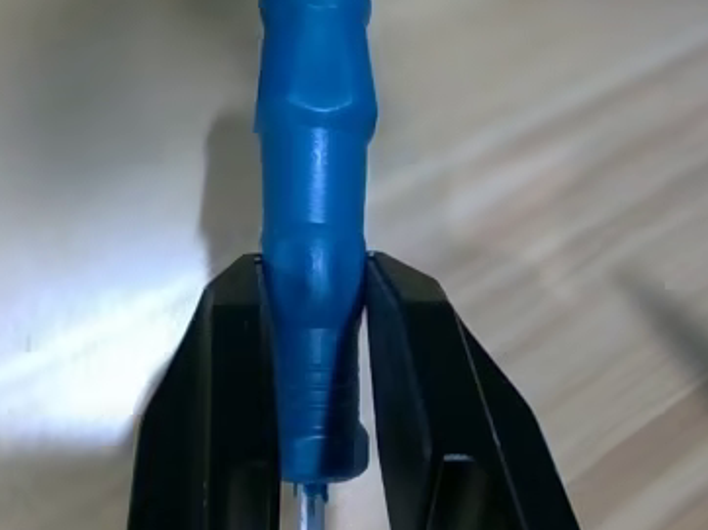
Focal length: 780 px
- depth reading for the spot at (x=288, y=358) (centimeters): 12.5
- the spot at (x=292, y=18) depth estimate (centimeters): 12.6
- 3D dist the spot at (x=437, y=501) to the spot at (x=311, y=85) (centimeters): 6.8
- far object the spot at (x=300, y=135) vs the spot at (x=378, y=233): spot at (x=378, y=233)
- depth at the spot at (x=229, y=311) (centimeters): 10.7
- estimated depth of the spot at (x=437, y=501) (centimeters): 9.2
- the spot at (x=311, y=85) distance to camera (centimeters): 12.4
